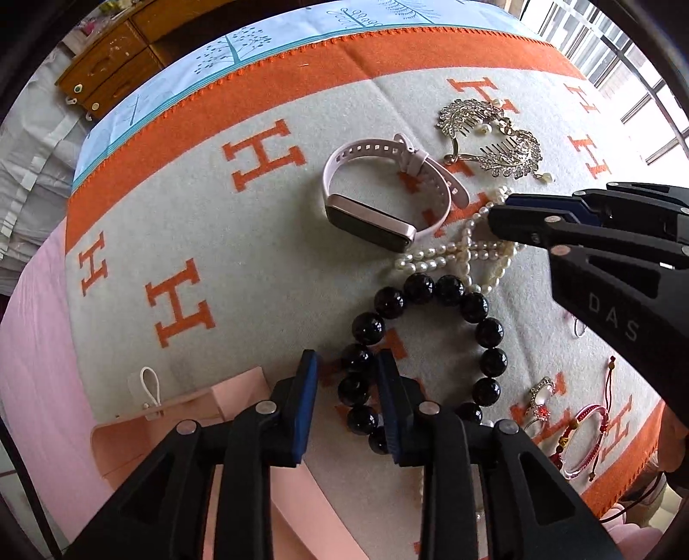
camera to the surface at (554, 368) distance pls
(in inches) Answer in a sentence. Relative to the camera, the surface at (554, 368) sits at a depth of 4.7 in.
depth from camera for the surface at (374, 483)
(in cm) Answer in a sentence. The distance between the lens and the surface at (374, 483) is 12.0 cm.
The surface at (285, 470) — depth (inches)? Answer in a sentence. The surface at (285, 470) lies at roughly 4.1 in from the camera.
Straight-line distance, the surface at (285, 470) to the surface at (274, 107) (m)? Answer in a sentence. The 3D distance between the surface at (285, 470) and the surface at (274, 107) comes to 0.219 m.
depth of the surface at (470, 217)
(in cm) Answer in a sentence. From where the picture was taken, the surface at (470, 217) is about 13.1 cm away.
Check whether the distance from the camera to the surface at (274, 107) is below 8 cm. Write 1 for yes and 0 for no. 0
